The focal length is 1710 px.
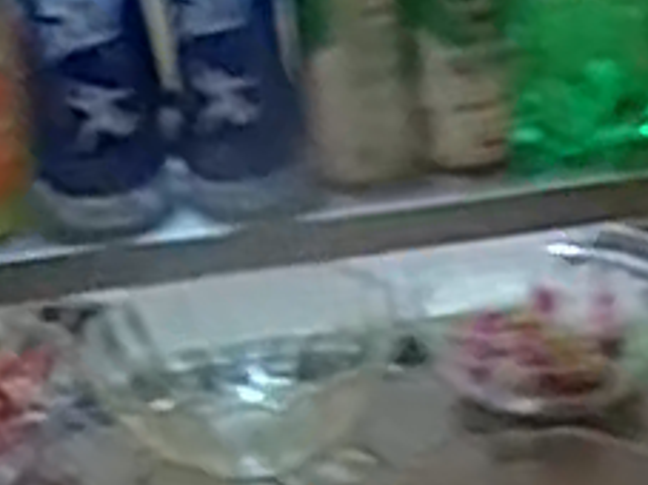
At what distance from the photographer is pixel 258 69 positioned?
0.904m

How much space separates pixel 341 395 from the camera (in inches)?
45.80

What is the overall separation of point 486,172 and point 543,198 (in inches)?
1.44

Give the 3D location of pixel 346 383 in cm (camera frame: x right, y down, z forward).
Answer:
(1.6, 9.6, 116.4)

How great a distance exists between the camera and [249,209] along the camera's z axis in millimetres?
953

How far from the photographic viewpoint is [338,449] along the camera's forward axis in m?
1.192

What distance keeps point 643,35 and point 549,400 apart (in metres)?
0.349

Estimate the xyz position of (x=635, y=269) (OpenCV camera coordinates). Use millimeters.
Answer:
(226, 20, 1239)

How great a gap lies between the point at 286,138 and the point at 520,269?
388mm

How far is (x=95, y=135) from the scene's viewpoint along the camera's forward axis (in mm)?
902

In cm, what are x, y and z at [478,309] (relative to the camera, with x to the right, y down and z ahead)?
(11.5, 5.0, 127.1)

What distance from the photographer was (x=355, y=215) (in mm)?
902

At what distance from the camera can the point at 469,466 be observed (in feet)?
3.468

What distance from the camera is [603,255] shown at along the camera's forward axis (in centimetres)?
124.6

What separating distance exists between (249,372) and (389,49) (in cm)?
45.8

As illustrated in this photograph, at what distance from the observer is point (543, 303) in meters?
1.241

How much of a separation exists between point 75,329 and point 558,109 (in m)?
0.513

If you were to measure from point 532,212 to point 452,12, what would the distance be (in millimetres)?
127
